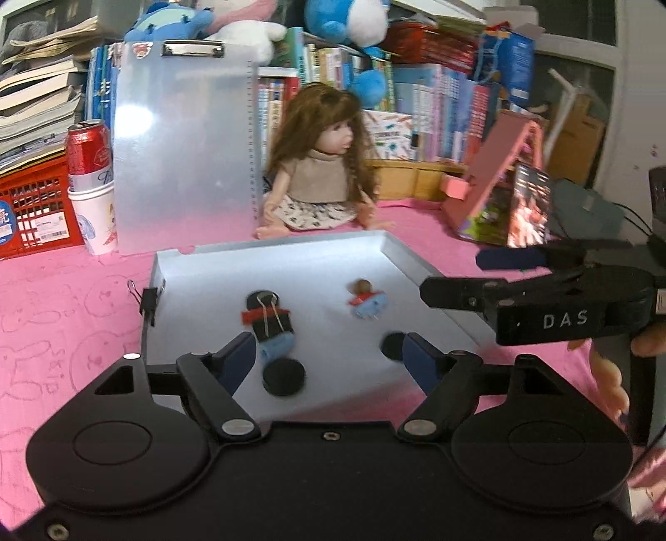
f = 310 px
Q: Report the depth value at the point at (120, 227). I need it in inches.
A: Looks like 13.4 in.
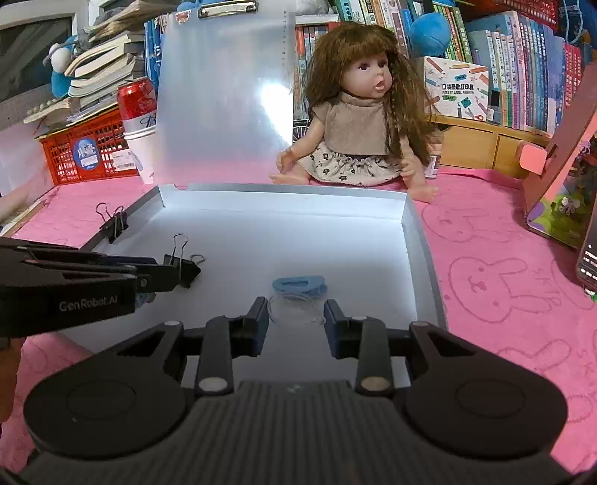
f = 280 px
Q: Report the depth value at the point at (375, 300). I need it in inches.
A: Looks like 7.6 in.
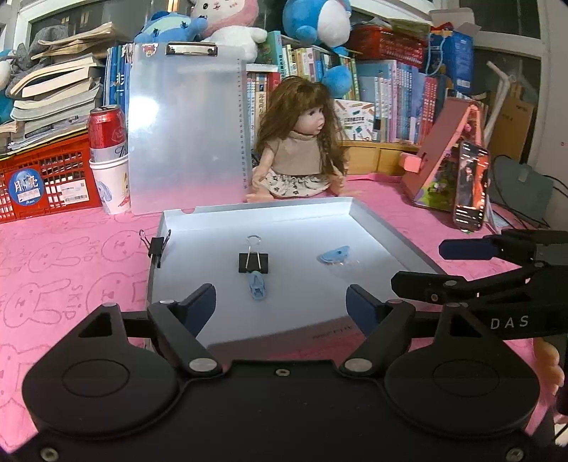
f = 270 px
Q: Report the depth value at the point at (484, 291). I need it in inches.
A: Looks like 4.3 in.
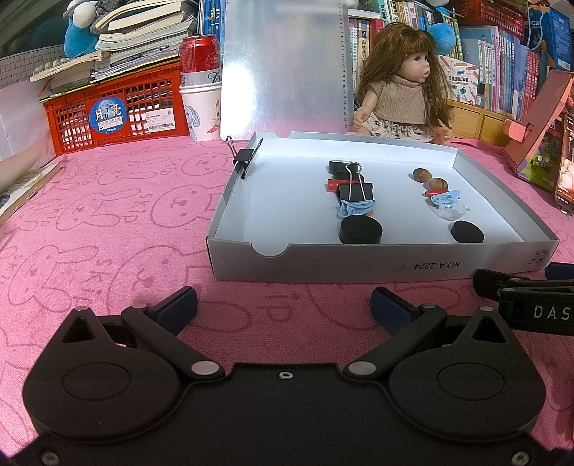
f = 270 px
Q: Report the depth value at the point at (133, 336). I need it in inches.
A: Looks like 3.0 in.
